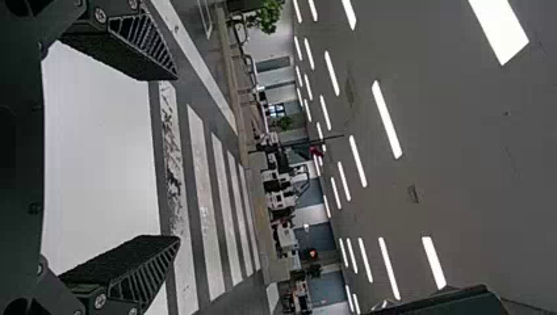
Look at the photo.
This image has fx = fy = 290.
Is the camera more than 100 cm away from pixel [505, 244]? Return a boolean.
true
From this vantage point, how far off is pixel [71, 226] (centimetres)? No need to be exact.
39 cm
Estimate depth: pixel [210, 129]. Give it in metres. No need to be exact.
4.37 m
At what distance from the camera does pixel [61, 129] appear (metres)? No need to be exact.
0.41 m
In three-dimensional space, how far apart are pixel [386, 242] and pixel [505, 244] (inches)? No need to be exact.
143 in
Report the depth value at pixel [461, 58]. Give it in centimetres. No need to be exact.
245 cm
